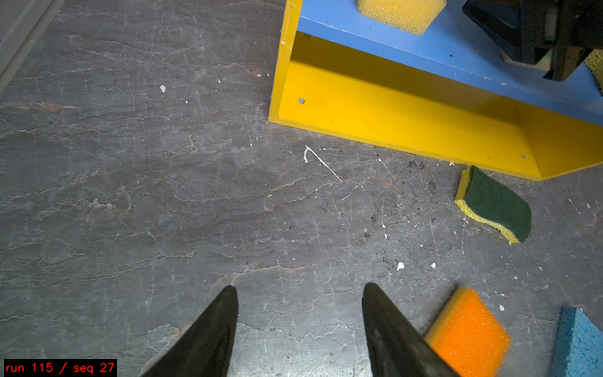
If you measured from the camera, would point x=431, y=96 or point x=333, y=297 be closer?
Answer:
Point x=333, y=297, it seems.
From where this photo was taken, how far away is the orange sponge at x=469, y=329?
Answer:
24.9cm, roughly.
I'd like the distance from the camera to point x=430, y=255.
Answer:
Looks like 29.2cm.
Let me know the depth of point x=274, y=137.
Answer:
29.3cm or so.
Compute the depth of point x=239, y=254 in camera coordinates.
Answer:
23.6cm, roughly.
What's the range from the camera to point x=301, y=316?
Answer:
It's 23.0cm away.
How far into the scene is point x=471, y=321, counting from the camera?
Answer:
It's roughly 25.2cm from the lens.
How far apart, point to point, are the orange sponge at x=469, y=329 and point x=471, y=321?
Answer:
They're about 0.9cm apart.
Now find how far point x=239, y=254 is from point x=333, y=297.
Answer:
It comes to 11.7cm.
